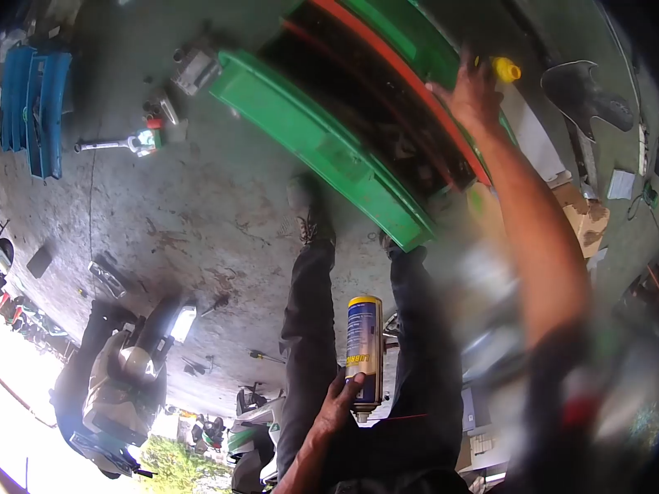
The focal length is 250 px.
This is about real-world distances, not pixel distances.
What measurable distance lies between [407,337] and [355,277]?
1.509 feet

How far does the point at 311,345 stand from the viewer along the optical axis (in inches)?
19.21

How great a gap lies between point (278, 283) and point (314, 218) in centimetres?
46.3

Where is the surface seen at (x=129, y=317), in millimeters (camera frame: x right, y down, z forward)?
(-1463, 512, 1379)

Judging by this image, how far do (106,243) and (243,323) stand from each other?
886mm

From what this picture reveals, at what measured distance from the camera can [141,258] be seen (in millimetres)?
974

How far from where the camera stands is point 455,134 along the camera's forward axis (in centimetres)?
42.5

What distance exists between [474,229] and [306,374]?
2.262 feet

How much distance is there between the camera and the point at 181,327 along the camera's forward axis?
138.1 centimetres

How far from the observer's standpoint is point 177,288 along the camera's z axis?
1.103m

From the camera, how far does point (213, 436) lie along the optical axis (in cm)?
398.9

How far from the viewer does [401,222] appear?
0.528 meters

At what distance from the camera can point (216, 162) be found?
674mm

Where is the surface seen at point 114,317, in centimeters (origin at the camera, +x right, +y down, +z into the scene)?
(-157.7, 50.8, 130.6)

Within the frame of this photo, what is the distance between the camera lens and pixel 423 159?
2.017 feet

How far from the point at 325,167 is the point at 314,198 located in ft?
0.794

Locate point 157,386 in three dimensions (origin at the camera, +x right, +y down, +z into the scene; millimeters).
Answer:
(-787, 646, 835)
